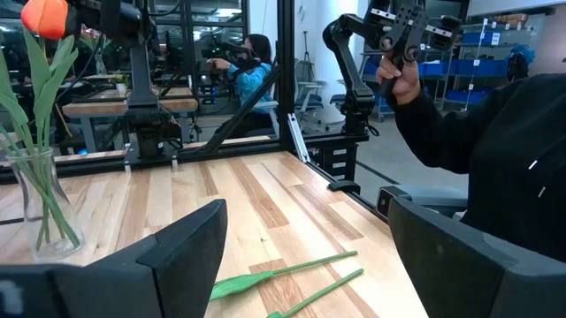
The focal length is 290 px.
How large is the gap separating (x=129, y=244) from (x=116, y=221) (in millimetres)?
84

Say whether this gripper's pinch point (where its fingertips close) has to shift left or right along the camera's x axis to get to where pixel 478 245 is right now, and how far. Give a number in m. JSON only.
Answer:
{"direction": "right", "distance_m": 0.036}

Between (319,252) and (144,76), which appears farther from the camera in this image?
(144,76)

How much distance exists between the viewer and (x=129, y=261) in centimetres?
6.1

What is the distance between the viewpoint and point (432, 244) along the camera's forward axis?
0.262 feet

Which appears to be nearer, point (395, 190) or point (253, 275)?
point (253, 275)

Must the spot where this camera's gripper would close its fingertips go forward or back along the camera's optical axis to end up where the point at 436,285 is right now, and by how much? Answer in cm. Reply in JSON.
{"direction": "back", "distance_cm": 3.1}

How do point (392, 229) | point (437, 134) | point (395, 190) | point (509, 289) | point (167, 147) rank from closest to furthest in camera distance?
point (509, 289) → point (392, 229) → point (395, 190) → point (437, 134) → point (167, 147)

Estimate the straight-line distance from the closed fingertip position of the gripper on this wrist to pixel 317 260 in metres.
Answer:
0.31

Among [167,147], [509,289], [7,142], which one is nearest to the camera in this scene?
[509,289]

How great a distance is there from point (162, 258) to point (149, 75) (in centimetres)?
68.6

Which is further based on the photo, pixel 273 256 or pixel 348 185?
pixel 348 185

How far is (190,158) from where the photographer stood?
0.77 meters

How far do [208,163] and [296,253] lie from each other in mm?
438

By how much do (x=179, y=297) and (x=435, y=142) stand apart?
0.62m

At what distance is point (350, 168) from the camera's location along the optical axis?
974mm

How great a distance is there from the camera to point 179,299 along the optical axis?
0.07m

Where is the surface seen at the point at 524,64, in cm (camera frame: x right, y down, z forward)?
(355.5, -145.8, 420.2)

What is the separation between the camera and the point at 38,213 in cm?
38.2

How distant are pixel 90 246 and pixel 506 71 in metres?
5.51

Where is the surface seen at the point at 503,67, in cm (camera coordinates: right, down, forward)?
(329.9, -143.1, 427.8)

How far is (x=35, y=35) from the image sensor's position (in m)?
0.30

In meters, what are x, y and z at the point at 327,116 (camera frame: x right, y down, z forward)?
(0.579, -0.630, 3.922)

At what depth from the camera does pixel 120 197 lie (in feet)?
1.89

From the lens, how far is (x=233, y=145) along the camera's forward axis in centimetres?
84.5

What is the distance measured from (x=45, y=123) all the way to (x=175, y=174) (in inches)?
13.51

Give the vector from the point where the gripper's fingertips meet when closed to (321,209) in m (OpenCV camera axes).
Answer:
(0.056, 0.068, 0.413)
